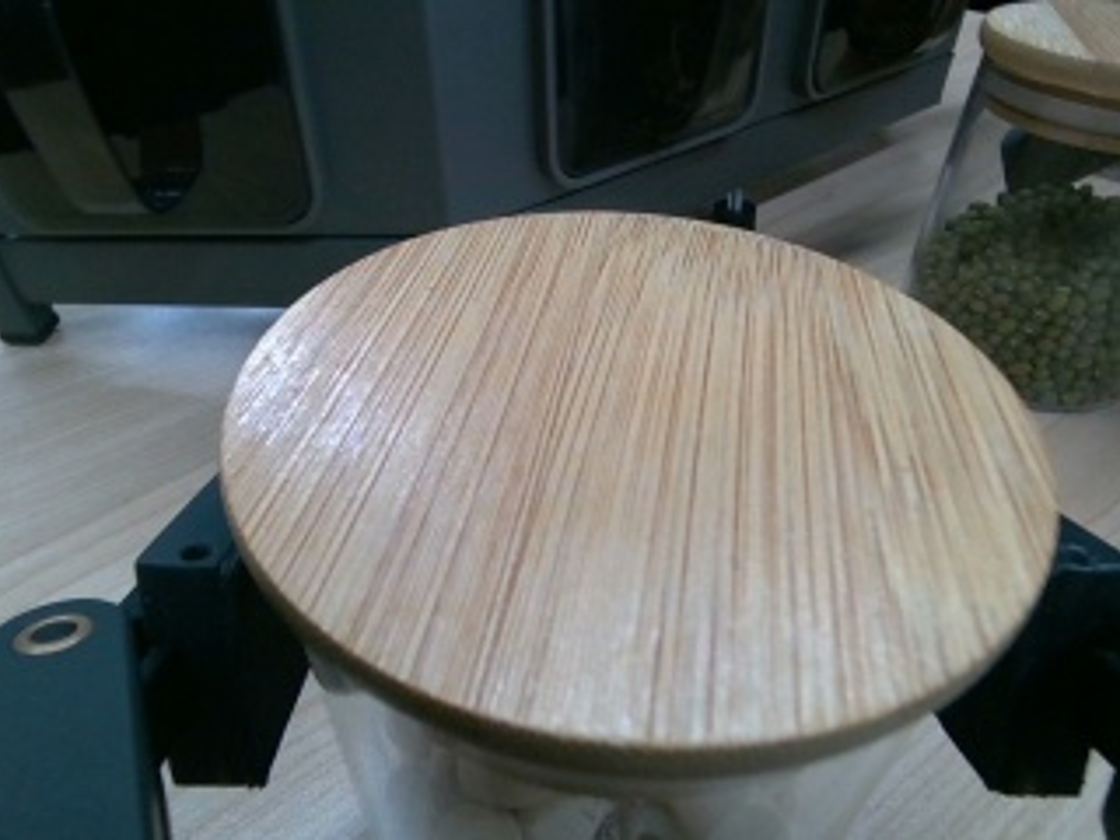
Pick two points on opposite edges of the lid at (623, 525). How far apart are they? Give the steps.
Real span ≈ 5.7 cm
Edges: (232, 525), (1055, 525)
Apparent span = 1055 − 232 = 823 px
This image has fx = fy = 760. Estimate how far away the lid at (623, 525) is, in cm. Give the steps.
Depth = focal length × real span ÷ apparent span = 760 × 5.7 ÷ 823 = 5.3 cm
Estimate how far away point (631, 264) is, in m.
0.078
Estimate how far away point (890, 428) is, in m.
0.059
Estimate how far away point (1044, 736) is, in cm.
7.1
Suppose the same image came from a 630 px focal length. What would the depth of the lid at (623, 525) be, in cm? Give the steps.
Depth = focal length × real span ÷ apparent span = 630 × 5.7 ÷ 823 = 4.4 cm
